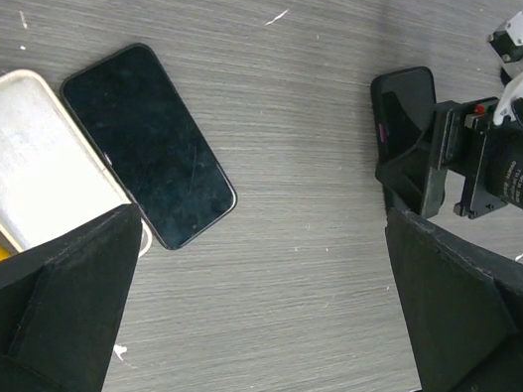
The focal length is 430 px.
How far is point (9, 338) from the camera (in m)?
0.074
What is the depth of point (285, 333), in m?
0.398
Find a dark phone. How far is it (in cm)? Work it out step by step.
Position in the image: (122, 100)
Endpoints: (99, 62), (205, 228)
Apparent size = sqrt((205 - 99)^2 + (228 - 62)^2) = 197 px
Physical size: about 14.6 cm
Distance from the camera = focal length * physical size / apparent size = 430 * 14.6 / 197 = 31.9 cm
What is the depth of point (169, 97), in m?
0.319
